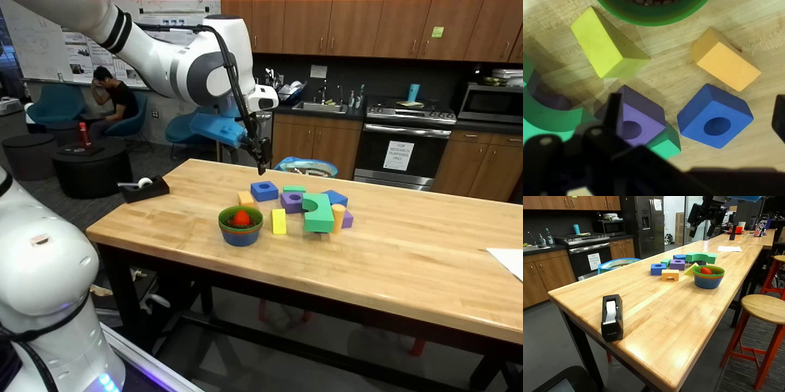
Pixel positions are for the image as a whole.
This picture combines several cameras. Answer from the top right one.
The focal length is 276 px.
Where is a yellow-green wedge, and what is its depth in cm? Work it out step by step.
Location: (599, 43)
Edges: (573, 22), (633, 75)
Apparent size = √((633 - 573)² + (75 - 22)²) = 80 px
Physical size ≈ 9.6 cm
Distance from the camera = focal length × physical size / apparent size = 276 × 9.6 / 80 = 33.1 cm
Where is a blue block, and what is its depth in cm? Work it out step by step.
Location: (717, 126)
Edges: (694, 139), (734, 96)
Apparent size = √((734 - 694)² + (139 - 96)²) = 59 px
Physical size ≈ 8.4 cm
Distance from the camera = focal length × physical size / apparent size = 276 × 8.4 / 59 = 39.3 cm
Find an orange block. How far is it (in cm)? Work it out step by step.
Location: (727, 64)
Edges: (697, 39), (749, 84)
Apparent size = √((749 - 697)² + (84 - 39)²) = 69 px
Physical size ≈ 8.3 cm
Distance from the camera = focal length × physical size / apparent size = 276 × 8.3 / 69 = 33.2 cm
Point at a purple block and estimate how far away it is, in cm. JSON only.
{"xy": [648, 122], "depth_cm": 37.3}
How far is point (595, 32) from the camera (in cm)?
30.6
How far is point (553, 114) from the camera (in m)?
0.339
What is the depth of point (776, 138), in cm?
46.8
